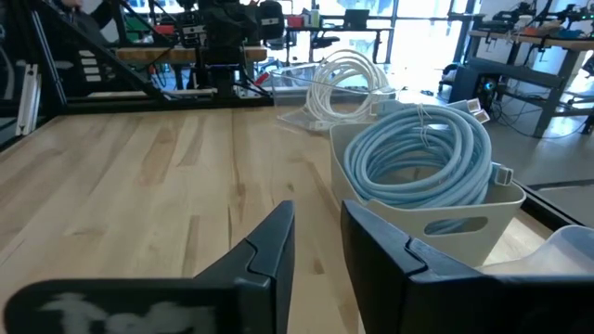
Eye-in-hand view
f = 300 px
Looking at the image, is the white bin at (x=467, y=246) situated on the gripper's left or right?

Right

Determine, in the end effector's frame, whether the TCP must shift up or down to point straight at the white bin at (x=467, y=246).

Down

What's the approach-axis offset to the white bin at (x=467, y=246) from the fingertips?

Approximately 12.9 centimetres

